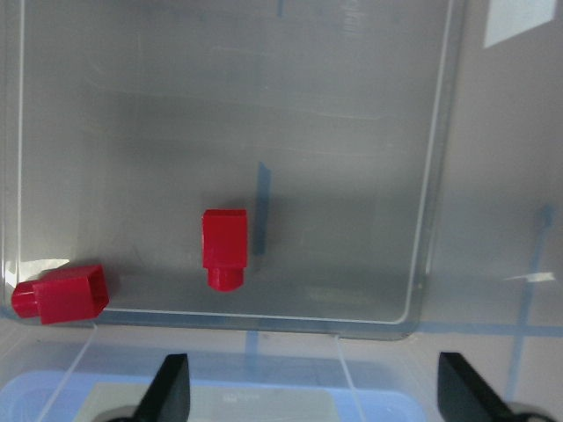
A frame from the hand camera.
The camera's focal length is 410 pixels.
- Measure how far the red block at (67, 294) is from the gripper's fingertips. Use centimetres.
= 20.2
